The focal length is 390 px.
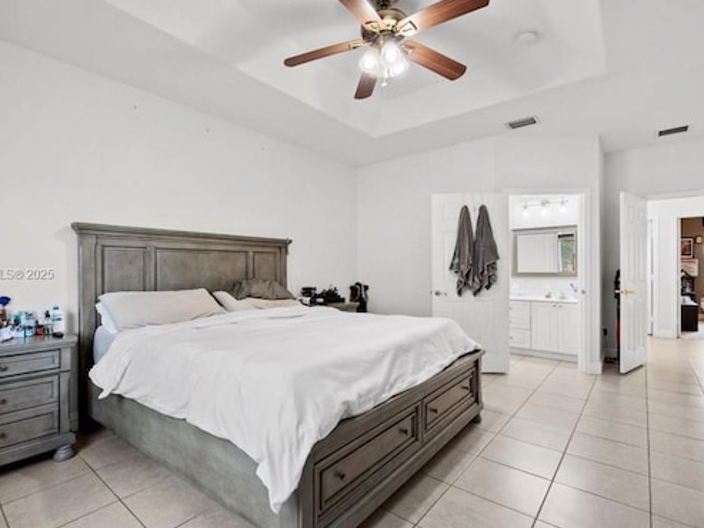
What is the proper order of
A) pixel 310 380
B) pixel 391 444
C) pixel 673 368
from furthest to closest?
pixel 673 368, pixel 391 444, pixel 310 380

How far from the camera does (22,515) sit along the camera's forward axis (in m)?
1.75

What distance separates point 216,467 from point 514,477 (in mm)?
1666

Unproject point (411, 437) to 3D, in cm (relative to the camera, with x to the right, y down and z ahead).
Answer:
(33, 96, 214)

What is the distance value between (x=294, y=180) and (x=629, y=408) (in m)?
3.99

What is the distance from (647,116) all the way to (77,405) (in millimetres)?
5584

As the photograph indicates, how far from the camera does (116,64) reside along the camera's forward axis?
283 cm

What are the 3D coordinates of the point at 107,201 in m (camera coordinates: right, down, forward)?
(-1.95, -0.49, 2.97)

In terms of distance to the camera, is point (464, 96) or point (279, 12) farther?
point (464, 96)

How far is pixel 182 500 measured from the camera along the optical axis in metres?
1.92

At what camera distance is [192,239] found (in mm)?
3481

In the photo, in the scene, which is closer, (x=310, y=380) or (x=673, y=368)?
(x=310, y=380)

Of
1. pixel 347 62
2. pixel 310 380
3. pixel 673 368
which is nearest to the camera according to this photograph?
pixel 310 380

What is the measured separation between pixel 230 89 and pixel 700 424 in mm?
4527

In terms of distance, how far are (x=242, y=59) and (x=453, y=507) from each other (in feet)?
10.8

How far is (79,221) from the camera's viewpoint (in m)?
2.77

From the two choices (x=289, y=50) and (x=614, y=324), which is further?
(x=614, y=324)

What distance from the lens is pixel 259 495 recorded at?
5.08 ft

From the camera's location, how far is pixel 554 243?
5568 millimetres

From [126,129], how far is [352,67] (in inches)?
82.2

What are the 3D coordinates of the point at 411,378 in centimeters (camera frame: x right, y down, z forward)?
(33, 65, 218)

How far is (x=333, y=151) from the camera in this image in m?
5.01

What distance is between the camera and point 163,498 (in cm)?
193
